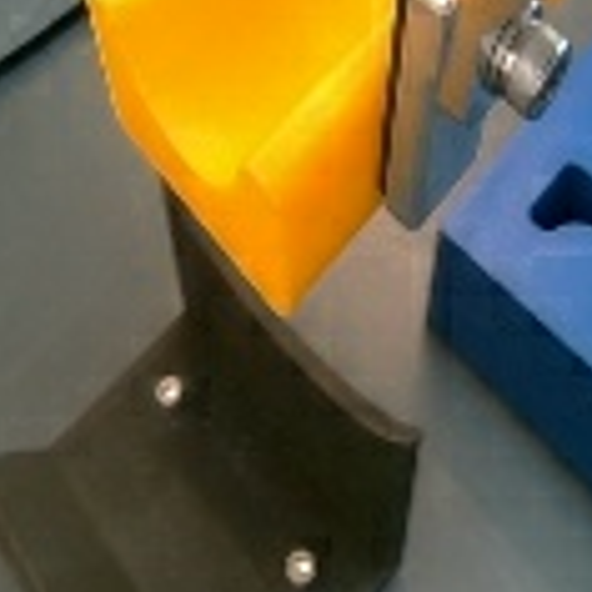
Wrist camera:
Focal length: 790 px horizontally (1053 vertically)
**Question:** depth from camera for pixel x=363, y=469
Report lengths in cm. A rough figure will do.
**Answer:** 26

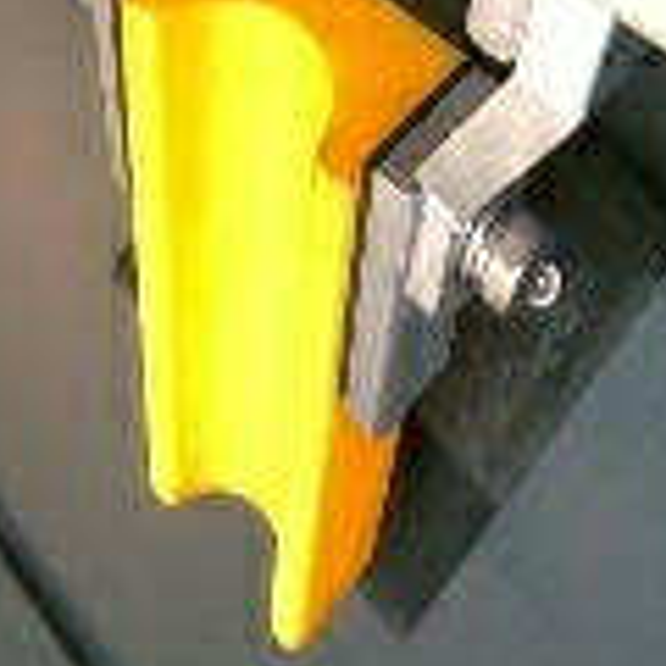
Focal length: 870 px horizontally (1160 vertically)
**Question:** depth from camera for pixel x=352, y=468
Report lengths in cm. A rough figure will do.
**Answer:** 16

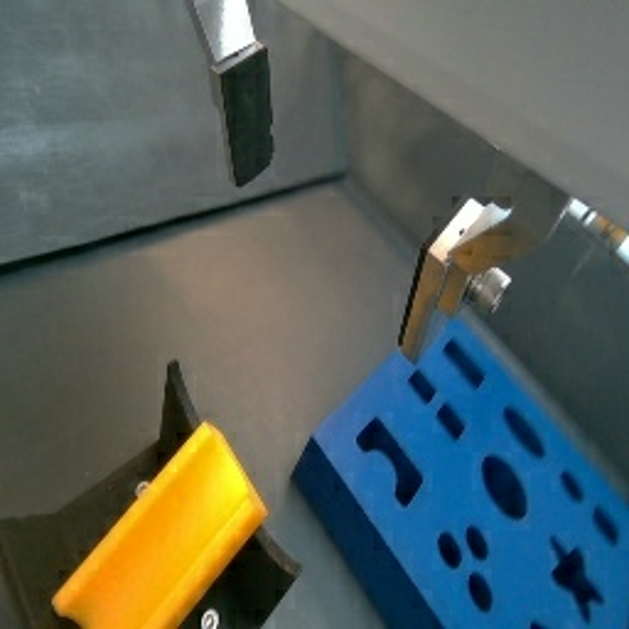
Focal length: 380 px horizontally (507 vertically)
**Question:** depth from camera for pixel x=485, y=495
Report lengths in cm. A rough figure will do.
**Answer:** 30

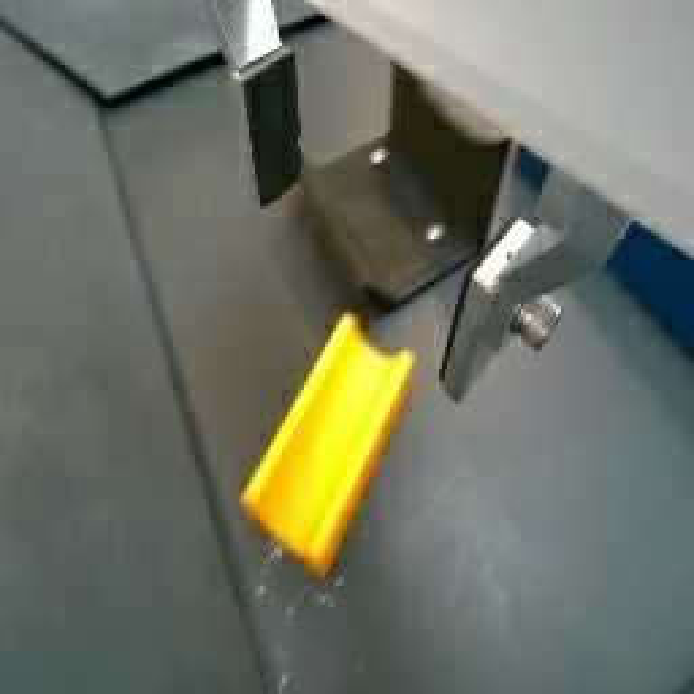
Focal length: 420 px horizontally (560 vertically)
**Question:** depth from camera for pixel x=380, y=614
Report lengths in cm. A rough figure will do.
**Answer:** 21

